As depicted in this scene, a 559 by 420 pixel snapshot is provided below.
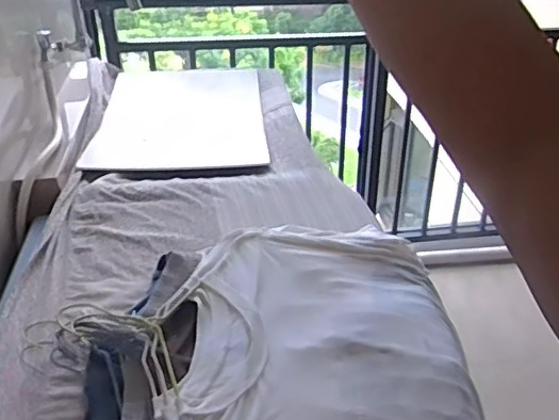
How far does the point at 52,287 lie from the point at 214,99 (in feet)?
2.574

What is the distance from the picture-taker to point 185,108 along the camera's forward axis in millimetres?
1526

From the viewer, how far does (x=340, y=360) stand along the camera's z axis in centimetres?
74.2

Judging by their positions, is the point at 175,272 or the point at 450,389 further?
the point at 175,272

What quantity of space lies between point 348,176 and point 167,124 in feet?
3.703

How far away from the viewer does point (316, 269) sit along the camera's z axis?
0.869 metres

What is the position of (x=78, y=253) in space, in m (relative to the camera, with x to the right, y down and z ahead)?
(-0.327, 0.070, 0.989)

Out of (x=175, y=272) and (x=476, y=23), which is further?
(x=175, y=272)

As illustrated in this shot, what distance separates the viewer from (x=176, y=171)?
1.228 meters

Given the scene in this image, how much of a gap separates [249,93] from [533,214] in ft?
4.464

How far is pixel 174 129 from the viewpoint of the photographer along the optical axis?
1426 mm

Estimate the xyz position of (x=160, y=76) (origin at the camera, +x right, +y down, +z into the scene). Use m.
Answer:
(-0.334, -0.376, 1.694)

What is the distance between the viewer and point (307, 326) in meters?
0.783

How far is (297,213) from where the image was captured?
1.086m

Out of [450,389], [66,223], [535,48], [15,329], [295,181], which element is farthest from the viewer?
[295,181]

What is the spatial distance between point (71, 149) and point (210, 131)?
1.017ft

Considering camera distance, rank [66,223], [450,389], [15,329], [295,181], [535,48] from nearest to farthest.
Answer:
[535,48]
[450,389]
[15,329]
[66,223]
[295,181]

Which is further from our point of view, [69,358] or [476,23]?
[69,358]

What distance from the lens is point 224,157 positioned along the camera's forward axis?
130.9 cm

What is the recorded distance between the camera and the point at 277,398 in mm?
696

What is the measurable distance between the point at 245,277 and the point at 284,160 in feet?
1.504

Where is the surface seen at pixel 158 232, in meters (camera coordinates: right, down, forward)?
(-0.208, 0.039, 1.036)

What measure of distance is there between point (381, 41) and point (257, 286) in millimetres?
566
